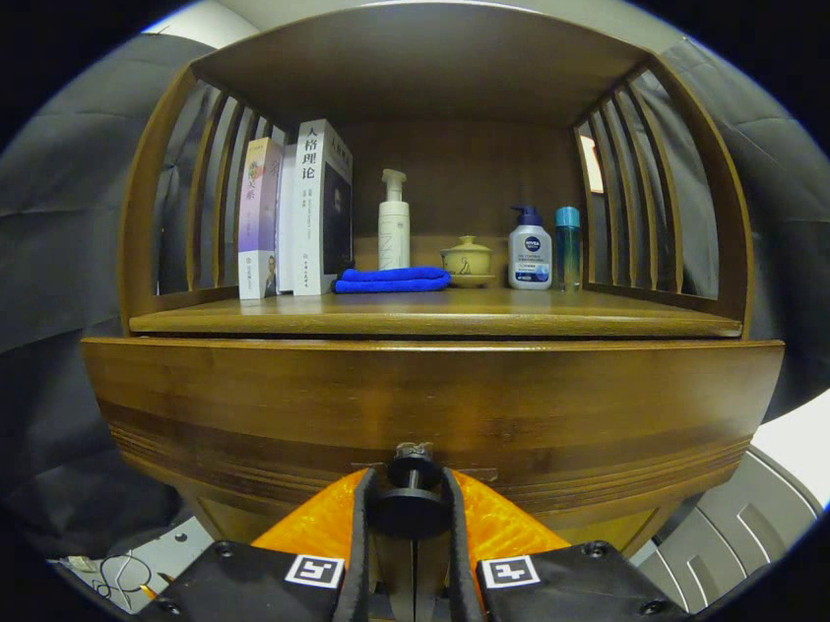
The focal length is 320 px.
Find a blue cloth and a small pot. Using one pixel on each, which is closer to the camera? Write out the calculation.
Blue cloth: pixel (402, 279), depth ≈ 36.4 cm
Small pot: pixel (468, 259), depth ≈ 41.1 cm
Compare the depths: 36.4 < 41.1
Answer: blue cloth
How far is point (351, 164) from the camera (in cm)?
43.3
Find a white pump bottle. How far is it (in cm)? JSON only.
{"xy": [393, 210], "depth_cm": 39.1}
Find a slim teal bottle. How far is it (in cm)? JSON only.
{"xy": [568, 244], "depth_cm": 39.5}
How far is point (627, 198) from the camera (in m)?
0.305
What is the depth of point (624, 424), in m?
0.156
